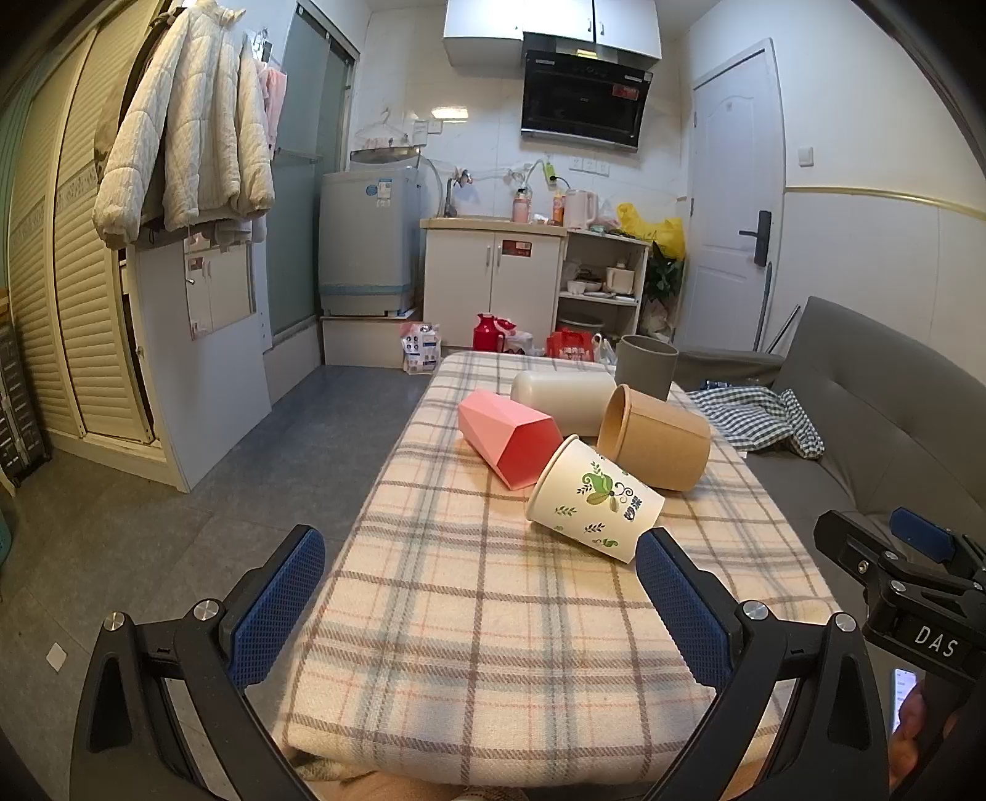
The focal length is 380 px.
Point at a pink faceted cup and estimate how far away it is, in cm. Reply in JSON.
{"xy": [508, 434], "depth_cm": 29.5}
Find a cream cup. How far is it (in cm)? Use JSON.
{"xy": [564, 394], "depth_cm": 36.7}
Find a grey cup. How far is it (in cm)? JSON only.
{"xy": [644, 366], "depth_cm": 38.6}
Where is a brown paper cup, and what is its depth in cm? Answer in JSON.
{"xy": [653, 437], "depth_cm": 28.7}
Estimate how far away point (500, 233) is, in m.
1.76
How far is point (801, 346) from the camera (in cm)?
88.4
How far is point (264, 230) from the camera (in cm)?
110.3
